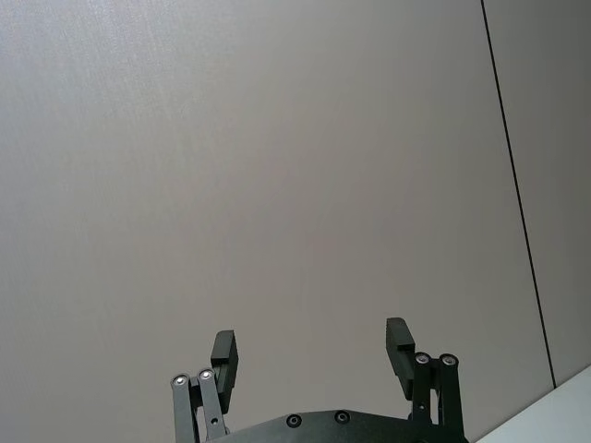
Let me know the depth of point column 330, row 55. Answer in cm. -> Maybe 37.6 centimetres.
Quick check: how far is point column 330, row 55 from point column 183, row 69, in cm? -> ~15.0 centimetres
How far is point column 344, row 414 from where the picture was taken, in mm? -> Roughly 123 millimetres.
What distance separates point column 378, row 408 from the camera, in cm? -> Maybe 39.8 centimetres.
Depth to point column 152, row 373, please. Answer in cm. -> It's roughly 31.7 centimetres from the lens.
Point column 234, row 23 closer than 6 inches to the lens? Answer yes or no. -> no
